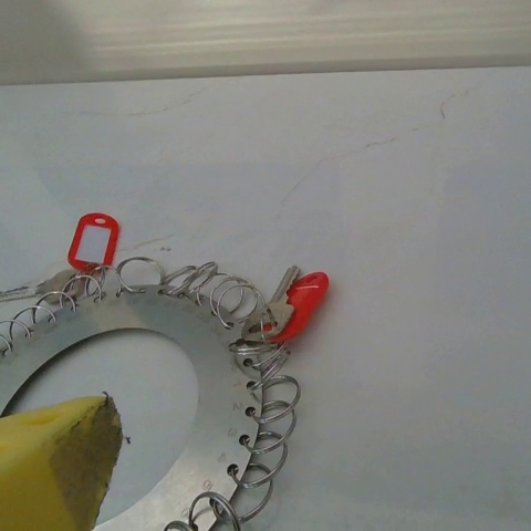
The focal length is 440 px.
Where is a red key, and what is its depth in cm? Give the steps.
Location: (305, 293)
Edges: (287, 301), (310, 316)
Size in the image = √((310 − 287)² + (316 − 301)²) = 27 px
Actual size ≈ 1.4 cm
Depth = focal length × actual size / size in the image = 440 × 1.4 / 27 = 22.8 cm
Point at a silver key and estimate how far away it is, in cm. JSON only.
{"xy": [53, 284], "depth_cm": 24.1}
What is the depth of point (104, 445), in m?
0.09
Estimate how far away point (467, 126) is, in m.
0.31
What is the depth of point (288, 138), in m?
0.32
